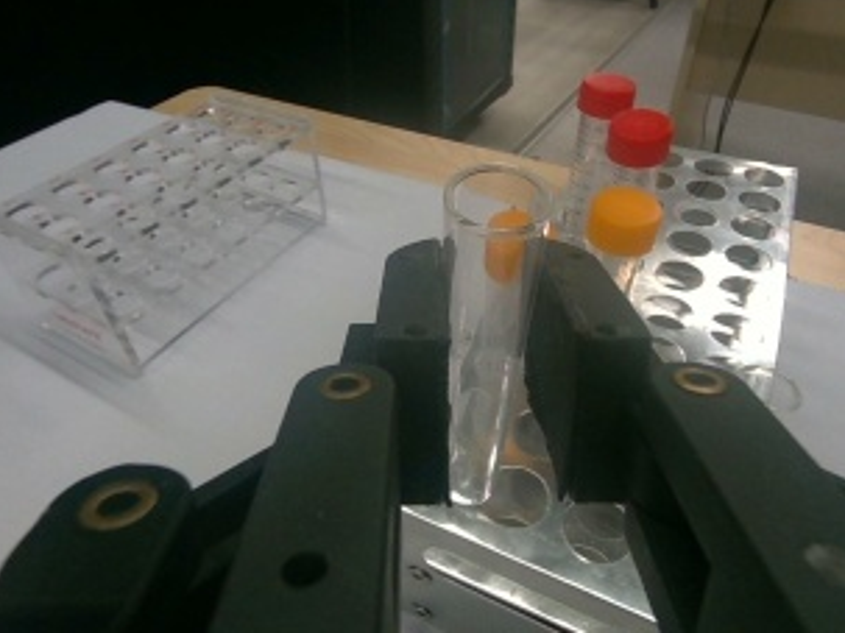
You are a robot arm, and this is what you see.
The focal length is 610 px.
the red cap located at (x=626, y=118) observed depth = 20.3 centimetres
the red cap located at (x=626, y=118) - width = 2.1 centimetres
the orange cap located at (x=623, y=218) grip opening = 2.0 centimetres
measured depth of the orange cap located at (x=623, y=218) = 17.3 centimetres
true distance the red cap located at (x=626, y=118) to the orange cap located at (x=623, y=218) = 5.0 centimetres
